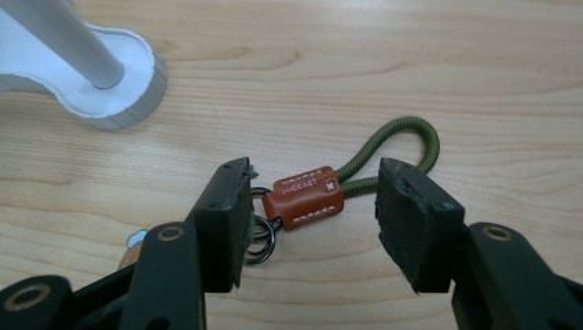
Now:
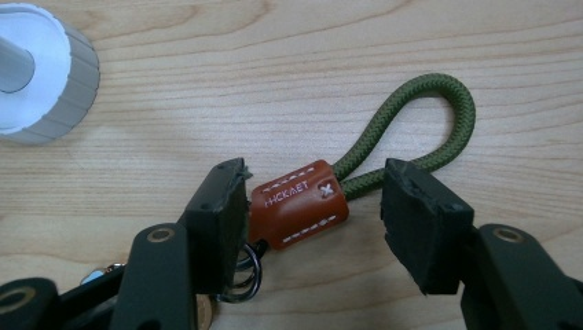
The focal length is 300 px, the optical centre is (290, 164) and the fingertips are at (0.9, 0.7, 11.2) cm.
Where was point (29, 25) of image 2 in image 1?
[126, 44]
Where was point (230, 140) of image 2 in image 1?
[259, 146]
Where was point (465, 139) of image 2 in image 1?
[431, 163]
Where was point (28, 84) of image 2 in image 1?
[116, 85]
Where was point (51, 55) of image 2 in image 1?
[138, 67]
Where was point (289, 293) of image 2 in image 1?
[292, 265]
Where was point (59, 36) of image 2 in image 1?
[147, 55]
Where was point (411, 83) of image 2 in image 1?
[396, 120]
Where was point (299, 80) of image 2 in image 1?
[316, 109]
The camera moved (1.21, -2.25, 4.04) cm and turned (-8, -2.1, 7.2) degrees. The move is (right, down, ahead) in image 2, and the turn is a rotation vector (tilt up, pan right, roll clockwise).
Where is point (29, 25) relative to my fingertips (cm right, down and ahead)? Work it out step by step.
In image 1: (126, 44)
Lens distortion: small
With the camera's turn undone = (126, 44) rotated by (8, 2.1, -7.2) degrees = (113, 18)
Parallax in x = 113 - 29 = 84 px
Pixels from centre = 113 - 290 = -177 px
Depth = (focal length × move right - pixels from centre × move ahead) / parallax = (300 × 1.21 - (-177) × 4.04) / 84 = (363 - (-715.08)) / 84 = 1078.08 / 84 = 12.8 cm
Right of the camera = (x - centre x) × depth / focal length = (29 - 290) × 12.8 / 300 = -11.1 cm
Down from the camera = (y - centre y) × depth / focal length = (25 - 164) × 12.8 / 300 = -5.9 cm
Offset = (right, down, depth) - fingertips = (-11.1, -5.9, 12.8) - (0.9, 0.7, 11.2) = (-12.0, -6.6, 1.6) cm
If I closed now, would that point be between the fingertips? no
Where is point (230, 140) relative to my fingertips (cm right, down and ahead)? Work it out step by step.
In image 1: (259, 146)
Lens distortion: small
With the camera's turn undone = (259, 146) rotated by (8, 2.1, -7.2) degrees = (265, 107)
Parallax in x = 265 - 230 = 35 px
Pixels from centre = 265 - 290 = -25 px
Depth = (focal length × move right - pixels from centre × move ahead) / parallax = (300 × 1.21 - (-25) × 4.04) / 35 = (363 - (-101)) / 35 = 464 / 35 = 13.3 cm
Right of the camera = (x - centre x) × depth / focal length = (230 - 290) × 13.3 / 300 = -2.7 cm
Down from the camera = (y - centre y) × depth / focal length = (140 - 164) × 13.3 / 300 = -1.1 cm
Offset = (right, down, depth) - fingertips = (-2.7, -1.1, 13.3) - (0.9, 0.7, 11.2) = (-3.6, -1.8, 2.1) cm
If I closed now, would that point be between the fingertips? no
